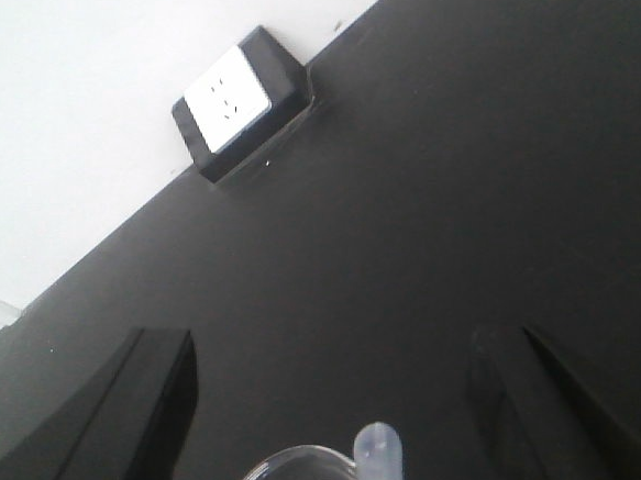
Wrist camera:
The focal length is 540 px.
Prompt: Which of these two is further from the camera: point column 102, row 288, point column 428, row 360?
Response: point column 102, row 288

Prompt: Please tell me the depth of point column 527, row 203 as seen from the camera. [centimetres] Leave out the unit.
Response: 28.6

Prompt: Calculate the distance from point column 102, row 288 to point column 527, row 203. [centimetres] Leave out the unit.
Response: 51.7

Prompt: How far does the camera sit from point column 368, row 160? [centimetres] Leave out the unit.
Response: 41.0

